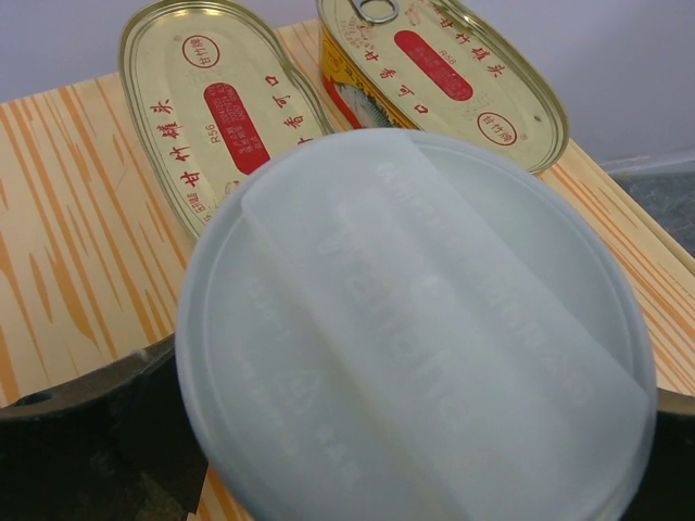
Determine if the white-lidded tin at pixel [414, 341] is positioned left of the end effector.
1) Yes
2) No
2
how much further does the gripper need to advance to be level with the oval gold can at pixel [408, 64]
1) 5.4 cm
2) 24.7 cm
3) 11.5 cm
3
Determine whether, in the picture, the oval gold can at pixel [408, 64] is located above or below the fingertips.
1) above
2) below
1
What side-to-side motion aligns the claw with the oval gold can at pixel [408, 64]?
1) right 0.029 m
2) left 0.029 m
1
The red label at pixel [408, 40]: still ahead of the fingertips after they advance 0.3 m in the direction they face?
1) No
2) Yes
1
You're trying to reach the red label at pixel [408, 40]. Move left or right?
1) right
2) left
1
